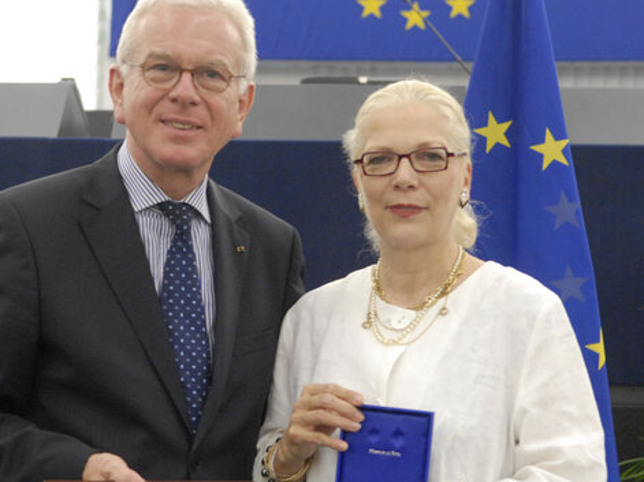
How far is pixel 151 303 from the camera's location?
1.73 meters

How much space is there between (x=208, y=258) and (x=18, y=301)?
0.34 m

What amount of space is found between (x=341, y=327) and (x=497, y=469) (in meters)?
0.35

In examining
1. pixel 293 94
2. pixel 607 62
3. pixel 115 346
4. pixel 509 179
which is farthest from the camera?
pixel 607 62

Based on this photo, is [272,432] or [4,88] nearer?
[272,432]

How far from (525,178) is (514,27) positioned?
412 mm

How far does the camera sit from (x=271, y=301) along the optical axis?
6.38 ft

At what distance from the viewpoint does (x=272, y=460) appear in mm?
1789

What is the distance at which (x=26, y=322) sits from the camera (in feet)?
5.47

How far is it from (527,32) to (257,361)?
54.0 inches

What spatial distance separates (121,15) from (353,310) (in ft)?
21.2

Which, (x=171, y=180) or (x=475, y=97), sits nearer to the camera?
(x=171, y=180)

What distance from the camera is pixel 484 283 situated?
72.4 inches

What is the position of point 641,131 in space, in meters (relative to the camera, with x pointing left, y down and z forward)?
(-1.33, -0.46, 4.72)

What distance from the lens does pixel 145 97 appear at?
1808mm

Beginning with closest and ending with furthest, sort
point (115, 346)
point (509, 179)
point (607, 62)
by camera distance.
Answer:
1. point (115, 346)
2. point (509, 179)
3. point (607, 62)

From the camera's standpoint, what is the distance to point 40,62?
8913 mm

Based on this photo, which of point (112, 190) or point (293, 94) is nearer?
point (112, 190)

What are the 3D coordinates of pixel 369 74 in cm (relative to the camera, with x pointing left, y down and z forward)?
(-36, -125, 849)

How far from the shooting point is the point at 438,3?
25.5 ft

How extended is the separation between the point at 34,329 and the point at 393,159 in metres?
0.63

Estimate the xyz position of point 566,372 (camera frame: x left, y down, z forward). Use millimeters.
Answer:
(-372, 200, 1716)

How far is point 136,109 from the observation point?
1.82 m
